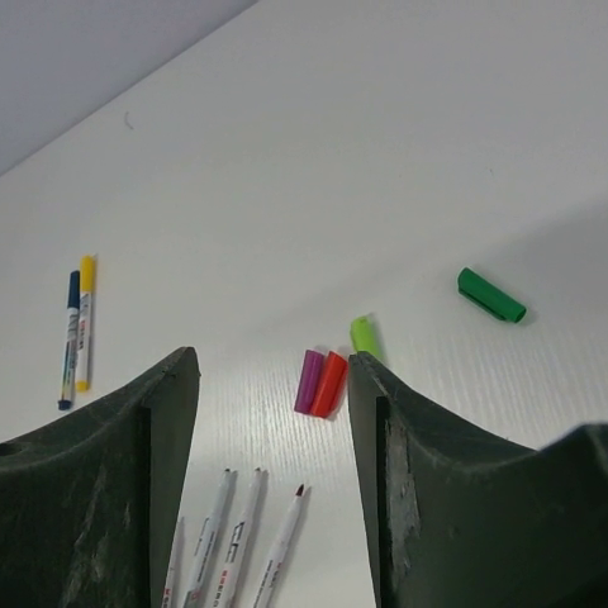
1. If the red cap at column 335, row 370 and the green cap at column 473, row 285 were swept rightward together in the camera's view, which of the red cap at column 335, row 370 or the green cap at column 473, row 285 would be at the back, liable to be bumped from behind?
the red cap
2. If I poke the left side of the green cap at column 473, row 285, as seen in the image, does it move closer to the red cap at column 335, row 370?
no
